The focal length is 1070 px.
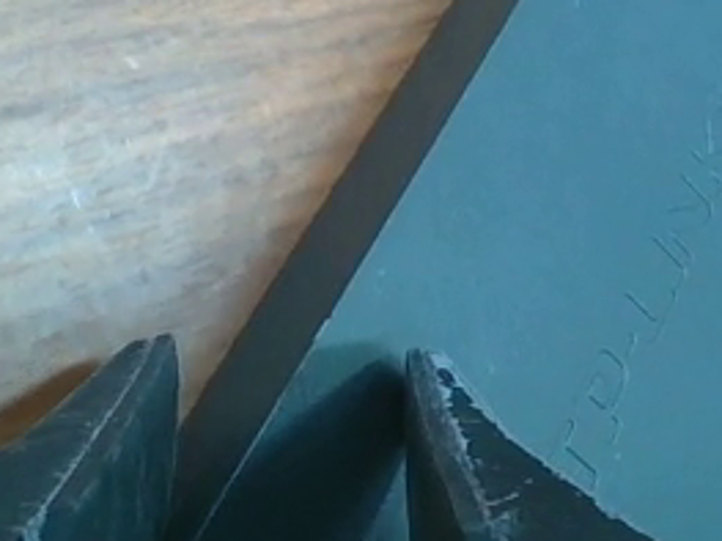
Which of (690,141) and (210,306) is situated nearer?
(210,306)

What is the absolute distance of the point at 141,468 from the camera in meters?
0.119

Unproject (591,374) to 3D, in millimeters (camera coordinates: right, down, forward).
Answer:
(37, 16, 173)

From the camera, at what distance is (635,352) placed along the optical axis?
0.586 feet

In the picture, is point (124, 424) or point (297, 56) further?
point (297, 56)

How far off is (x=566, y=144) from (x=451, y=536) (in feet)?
0.323

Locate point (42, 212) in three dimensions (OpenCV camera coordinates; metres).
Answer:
(-0.045, -0.008, 0.152)

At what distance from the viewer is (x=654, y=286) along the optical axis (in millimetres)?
182

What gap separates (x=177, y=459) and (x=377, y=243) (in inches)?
1.66

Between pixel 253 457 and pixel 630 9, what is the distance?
0.341 feet

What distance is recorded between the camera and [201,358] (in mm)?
163

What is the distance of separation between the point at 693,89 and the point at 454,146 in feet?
0.183

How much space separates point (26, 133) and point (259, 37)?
0.043m

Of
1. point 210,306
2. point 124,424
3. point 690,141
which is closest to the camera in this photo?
point 124,424

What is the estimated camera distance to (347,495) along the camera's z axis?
0.491ft

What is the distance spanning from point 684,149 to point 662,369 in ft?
0.129

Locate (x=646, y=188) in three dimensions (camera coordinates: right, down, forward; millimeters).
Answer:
(49, -14, 184)

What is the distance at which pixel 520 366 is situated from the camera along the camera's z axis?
0.546 ft

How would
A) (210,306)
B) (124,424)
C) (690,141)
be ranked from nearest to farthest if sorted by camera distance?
(124,424) → (210,306) → (690,141)

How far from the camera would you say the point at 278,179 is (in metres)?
0.173

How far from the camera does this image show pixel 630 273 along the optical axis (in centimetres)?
18.0

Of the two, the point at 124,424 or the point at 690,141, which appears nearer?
the point at 124,424

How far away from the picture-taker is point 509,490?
0.313 ft
